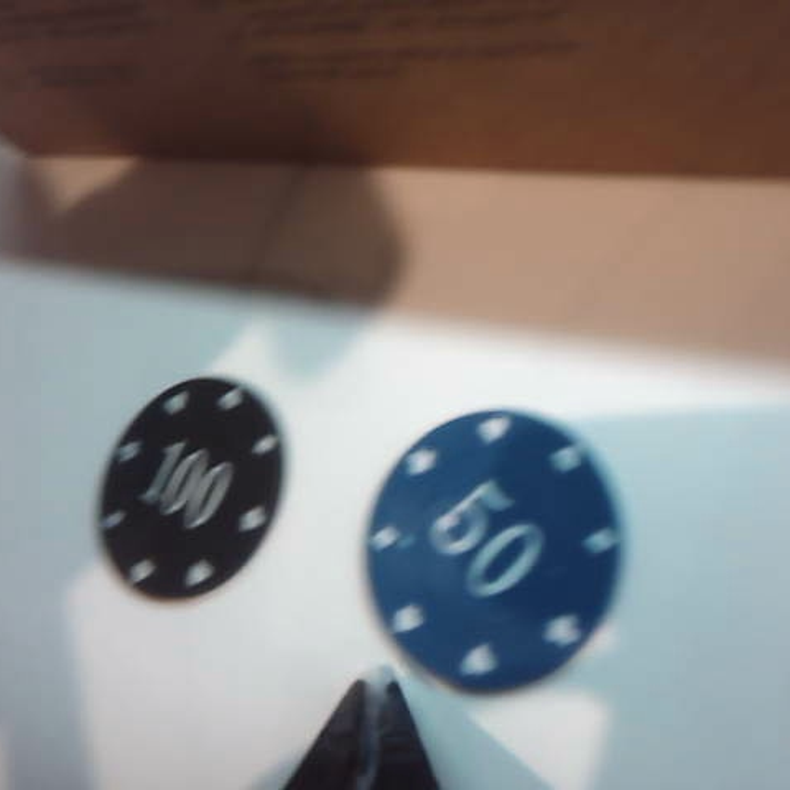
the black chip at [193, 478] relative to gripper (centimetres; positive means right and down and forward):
-4, 0, 4
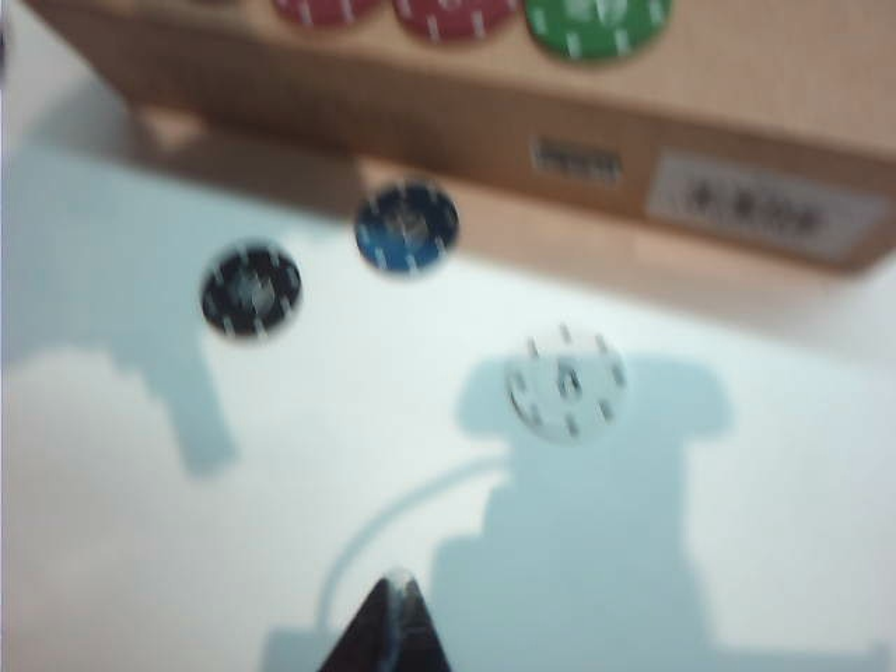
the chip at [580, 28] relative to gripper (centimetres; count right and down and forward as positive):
4, -6, 12
